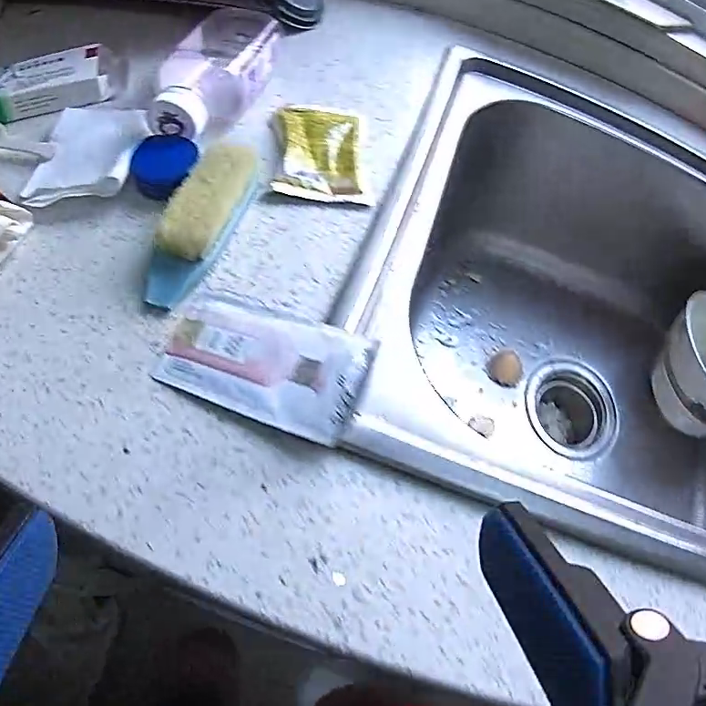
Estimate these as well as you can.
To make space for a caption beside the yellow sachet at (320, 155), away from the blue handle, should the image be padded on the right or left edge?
right
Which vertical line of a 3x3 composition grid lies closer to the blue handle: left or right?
left
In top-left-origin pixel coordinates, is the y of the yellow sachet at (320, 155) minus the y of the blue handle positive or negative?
negative
